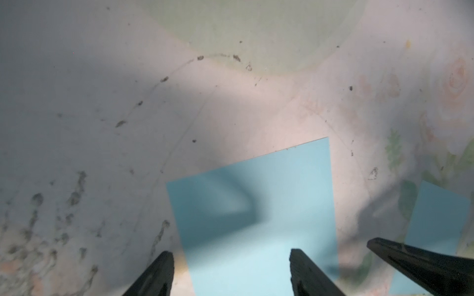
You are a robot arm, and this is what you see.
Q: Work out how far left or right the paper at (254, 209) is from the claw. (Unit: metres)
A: right 0.015 m
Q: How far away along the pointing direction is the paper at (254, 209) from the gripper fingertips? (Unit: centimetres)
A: 2.3 cm
